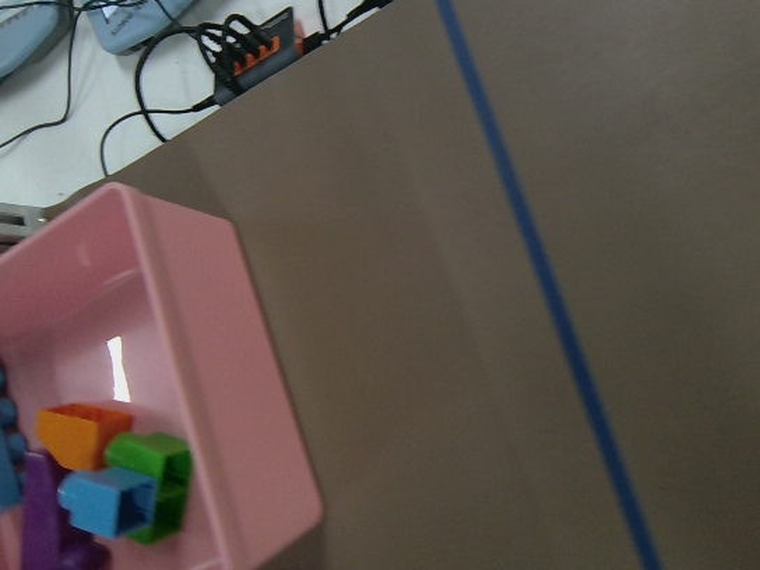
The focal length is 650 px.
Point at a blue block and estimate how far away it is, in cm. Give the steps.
Pixel: (109, 500)
Edge pixels: (59, 502), (154, 502)
Span in pixels = 154 - 59 = 95 px
Real span: about 6.1 cm
Depth = focal length * real span / span in pixels = 650 * 6.1 / 95 = 41.7 cm
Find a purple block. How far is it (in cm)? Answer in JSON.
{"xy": [53, 545], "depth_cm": 46.3}
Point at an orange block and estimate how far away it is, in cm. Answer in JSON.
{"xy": [76, 433], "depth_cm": 46.1}
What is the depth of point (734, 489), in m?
0.333
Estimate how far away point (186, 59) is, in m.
0.646
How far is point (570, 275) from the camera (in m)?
0.376
